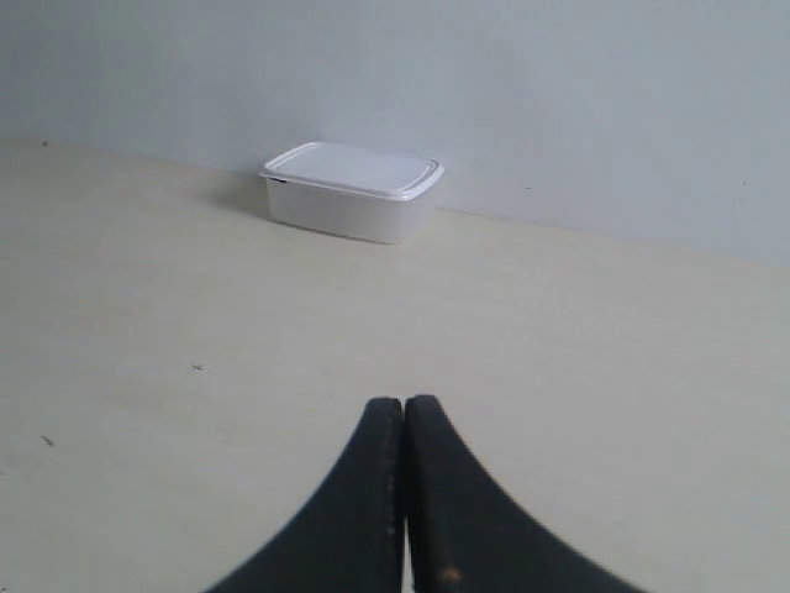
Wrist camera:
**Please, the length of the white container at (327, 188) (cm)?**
18.7 cm

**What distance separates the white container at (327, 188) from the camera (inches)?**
25.5 in

